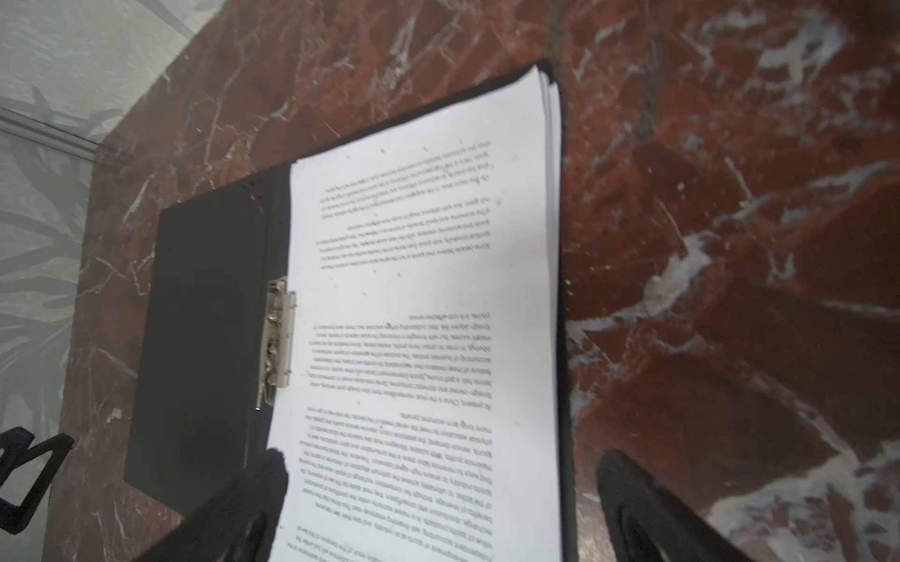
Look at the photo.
Suppose a sound pulse were emitted from the camera. Which would it hit sooner, the opened folder near (205, 316) or the files near (423, 292)?

the files

If the files near (423, 292) is towed to the right on screen, is it being pulled toward the opened folder near (205, 316)?

no

From the camera's viewpoint, on which side of the metal spine clip near (277, 336) is the files near (423, 292) located: left or right?

right

If you push the opened folder near (205, 316) sideways from its left side, as seen from the camera, does it move toward the gripper or away from the gripper?

toward the gripper

